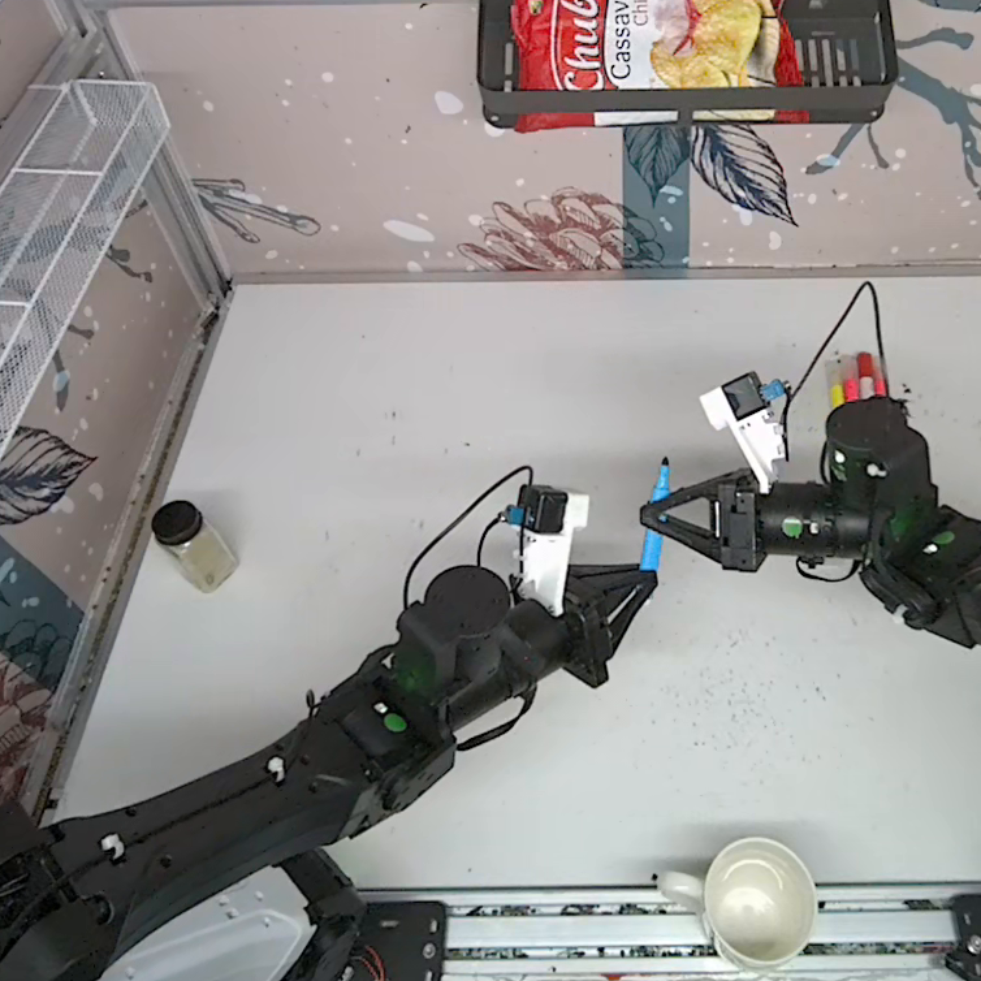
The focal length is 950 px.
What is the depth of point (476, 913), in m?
0.78
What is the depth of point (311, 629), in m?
0.96
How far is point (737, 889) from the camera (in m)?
0.76
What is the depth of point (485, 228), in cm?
122.9
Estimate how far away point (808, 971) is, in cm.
74.4
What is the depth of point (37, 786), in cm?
88.1
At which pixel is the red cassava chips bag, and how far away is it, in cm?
(606, 31), 89.9 cm
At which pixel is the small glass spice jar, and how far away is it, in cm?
(185, 534), 88.6 cm
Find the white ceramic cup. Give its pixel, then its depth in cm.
(757, 893), 76.6 cm
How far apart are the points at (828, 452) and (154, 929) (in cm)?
48.0
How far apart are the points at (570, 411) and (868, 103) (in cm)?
46.7
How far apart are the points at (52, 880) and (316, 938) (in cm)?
24.4
